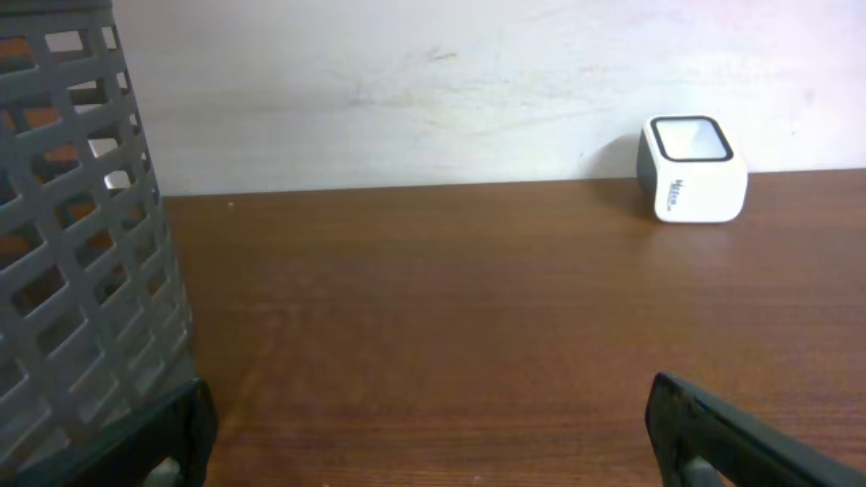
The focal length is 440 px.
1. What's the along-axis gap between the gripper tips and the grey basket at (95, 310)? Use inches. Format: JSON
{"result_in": 4.5}
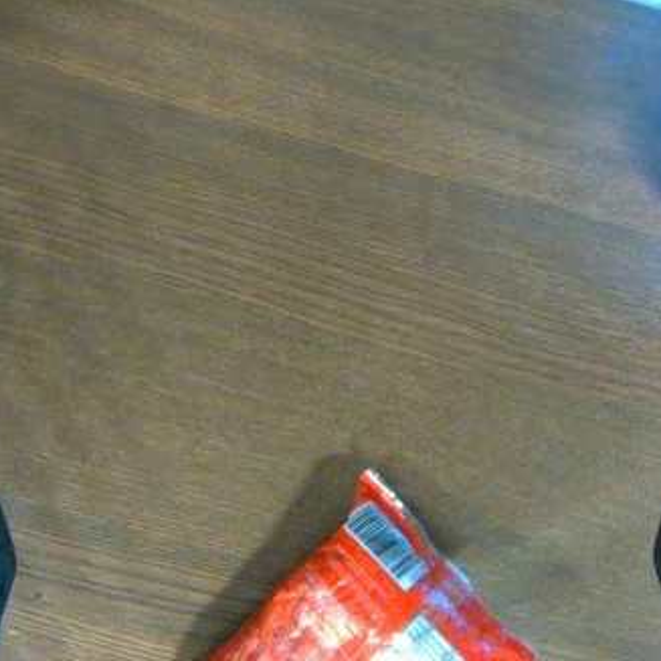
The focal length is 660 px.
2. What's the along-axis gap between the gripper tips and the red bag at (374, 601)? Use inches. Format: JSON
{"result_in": 5.3}
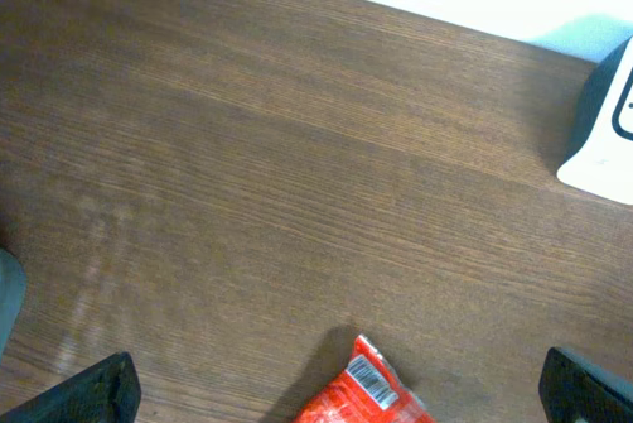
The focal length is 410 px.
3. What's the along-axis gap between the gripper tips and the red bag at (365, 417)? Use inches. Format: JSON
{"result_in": 5.4}
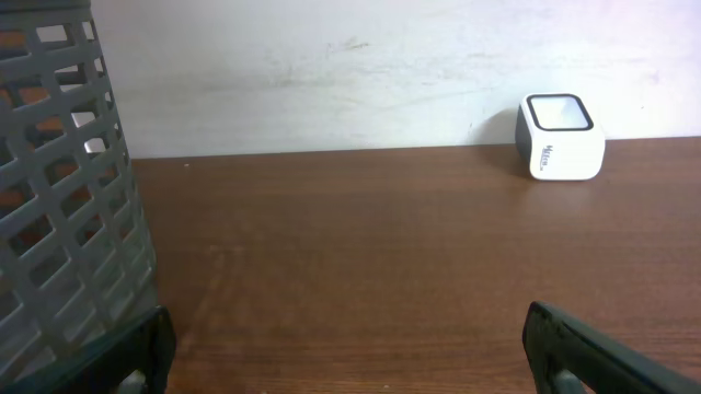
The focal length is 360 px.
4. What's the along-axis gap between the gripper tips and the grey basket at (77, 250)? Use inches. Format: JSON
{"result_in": 4.5}
